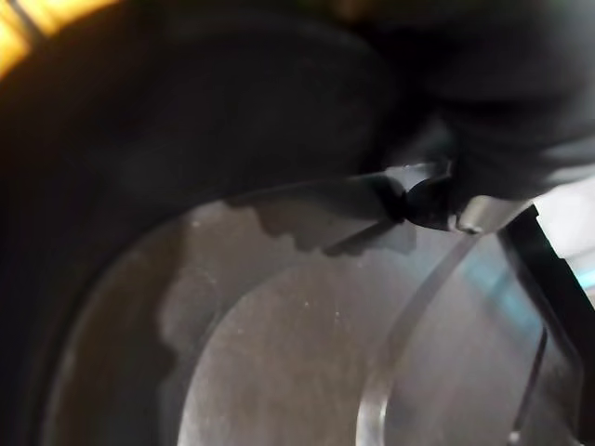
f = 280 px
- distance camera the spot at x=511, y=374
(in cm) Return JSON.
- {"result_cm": 13.1}
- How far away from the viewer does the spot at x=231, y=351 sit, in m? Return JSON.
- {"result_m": 0.061}
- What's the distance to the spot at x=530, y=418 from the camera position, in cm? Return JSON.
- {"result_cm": 13.1}
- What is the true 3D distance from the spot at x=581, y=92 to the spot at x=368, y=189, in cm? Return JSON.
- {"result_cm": 6.8}
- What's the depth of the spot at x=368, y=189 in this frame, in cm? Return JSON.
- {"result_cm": 10.6}
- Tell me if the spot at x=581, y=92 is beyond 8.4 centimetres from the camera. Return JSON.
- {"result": false}
